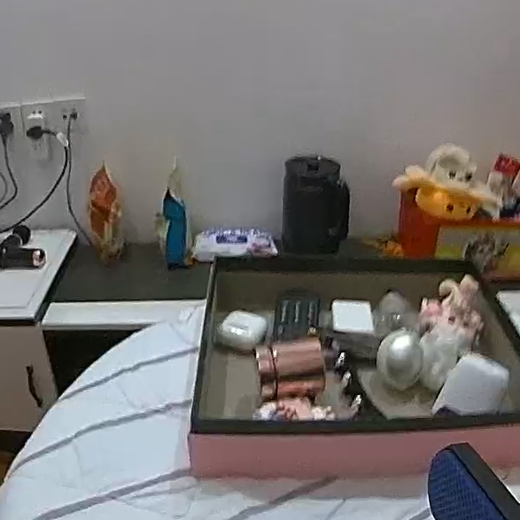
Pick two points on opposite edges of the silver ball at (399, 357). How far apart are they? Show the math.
Physical size ≈ 5.1 cm
Edges: (399, 330), (399, 390)
Apparent size = 390 - 330 = 60 px
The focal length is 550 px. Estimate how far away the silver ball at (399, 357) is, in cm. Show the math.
Distance from the camera = focal length * physical size / apparent size = 550 * 5.1 / 60 = 46.8 cm
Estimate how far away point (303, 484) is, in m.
0.375
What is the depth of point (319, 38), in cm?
114.0
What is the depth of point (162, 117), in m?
1.257
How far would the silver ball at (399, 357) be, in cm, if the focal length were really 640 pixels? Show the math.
Distance from the camera = focal length * physical size / apparent size = 640 * 5.1 / 60 = 54.4 cm
